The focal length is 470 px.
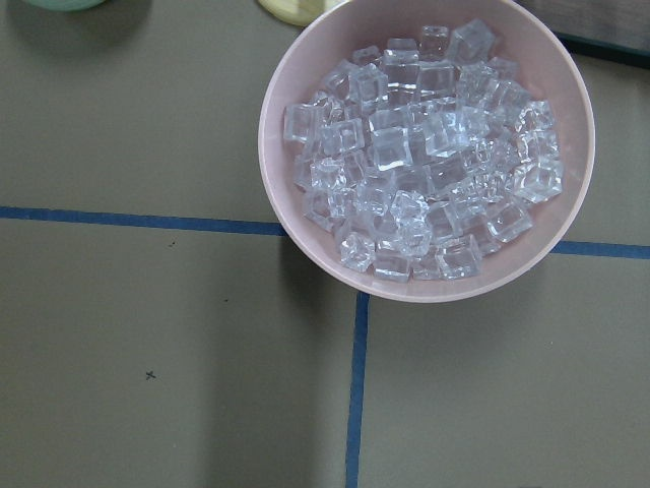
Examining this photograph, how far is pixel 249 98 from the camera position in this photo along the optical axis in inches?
15.72

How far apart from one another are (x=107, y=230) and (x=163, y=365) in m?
0.123

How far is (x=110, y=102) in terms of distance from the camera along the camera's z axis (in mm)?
407

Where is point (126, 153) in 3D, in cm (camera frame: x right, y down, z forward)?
(-17.1, -7.7, 40.2)

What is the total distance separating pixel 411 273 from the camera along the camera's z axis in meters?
0.323

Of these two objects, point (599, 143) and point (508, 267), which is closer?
point (508, 267)

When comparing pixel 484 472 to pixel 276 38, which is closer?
pixel 484 472

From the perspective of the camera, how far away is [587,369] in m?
0.360

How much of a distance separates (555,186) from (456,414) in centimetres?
18.5

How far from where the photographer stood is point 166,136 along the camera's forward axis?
0.401m

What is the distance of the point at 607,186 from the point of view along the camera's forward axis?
37.2 centimetres

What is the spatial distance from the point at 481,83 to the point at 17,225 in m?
0.391

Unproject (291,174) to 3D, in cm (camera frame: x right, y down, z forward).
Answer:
(-2.4, -4.8, 33.3)

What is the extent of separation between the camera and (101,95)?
1.341 feet

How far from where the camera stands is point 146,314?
1.268 feet

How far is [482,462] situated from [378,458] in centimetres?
7.9

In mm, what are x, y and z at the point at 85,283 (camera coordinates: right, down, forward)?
(-201, 34, 393)

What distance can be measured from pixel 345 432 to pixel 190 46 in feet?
1.141

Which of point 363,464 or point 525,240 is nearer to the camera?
point 525,240

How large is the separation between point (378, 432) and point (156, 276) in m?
0.218

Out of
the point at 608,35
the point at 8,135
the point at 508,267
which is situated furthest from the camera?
the point at 8,135

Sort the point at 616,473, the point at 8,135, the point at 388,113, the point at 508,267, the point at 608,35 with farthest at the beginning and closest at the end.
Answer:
the point at 8,135, the point at 608,35, the point at 616,473, the point at 388,113, the point at 508,267

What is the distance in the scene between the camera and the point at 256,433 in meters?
0.371
